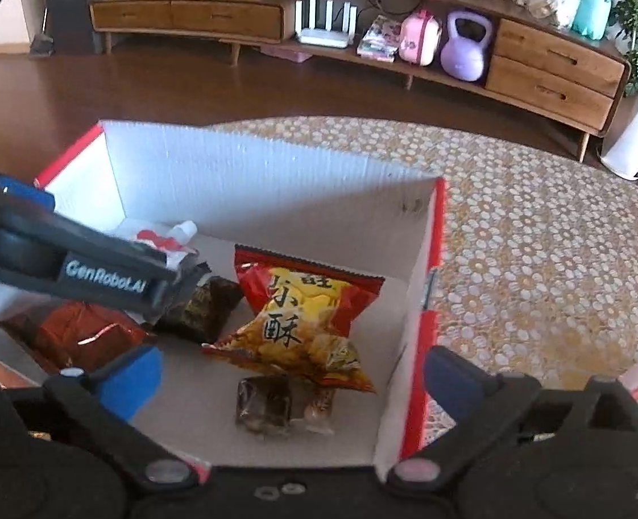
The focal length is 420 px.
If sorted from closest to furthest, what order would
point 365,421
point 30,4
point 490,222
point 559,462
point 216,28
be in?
point 559,462 → point 365,421 → point 490,222 → point 216,28 → point 30,4

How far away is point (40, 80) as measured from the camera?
5.927 ft

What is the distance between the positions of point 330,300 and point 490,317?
0.156 meters

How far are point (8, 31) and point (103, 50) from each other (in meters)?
1.030

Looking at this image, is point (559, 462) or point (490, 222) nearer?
point (559, 462)

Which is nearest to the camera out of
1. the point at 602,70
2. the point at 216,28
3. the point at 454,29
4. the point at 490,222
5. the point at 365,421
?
the point at 365,421

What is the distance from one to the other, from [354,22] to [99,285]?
1778mm

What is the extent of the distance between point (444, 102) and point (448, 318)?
1.533 meters

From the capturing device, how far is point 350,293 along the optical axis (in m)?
0.272

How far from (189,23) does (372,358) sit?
189.1 cm

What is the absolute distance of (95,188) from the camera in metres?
0.323

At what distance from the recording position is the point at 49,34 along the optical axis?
1994mm

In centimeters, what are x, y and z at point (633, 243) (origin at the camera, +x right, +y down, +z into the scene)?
(37.9, -1.7, 40.8)

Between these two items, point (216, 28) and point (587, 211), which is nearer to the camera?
point (587, 211)

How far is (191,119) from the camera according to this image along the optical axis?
1.480 meters

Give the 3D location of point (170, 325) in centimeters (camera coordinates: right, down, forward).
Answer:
(-10.3, 4.7, 28.1)

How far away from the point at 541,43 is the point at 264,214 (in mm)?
1399

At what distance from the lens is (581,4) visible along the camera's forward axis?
1100 millimetres

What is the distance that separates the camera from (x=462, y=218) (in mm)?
413

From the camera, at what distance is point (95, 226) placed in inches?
13.25

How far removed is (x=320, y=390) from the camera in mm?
256

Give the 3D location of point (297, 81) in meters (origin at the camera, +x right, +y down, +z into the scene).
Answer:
(-0.084, -0.753, 1.690)

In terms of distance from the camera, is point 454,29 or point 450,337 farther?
point 454,29
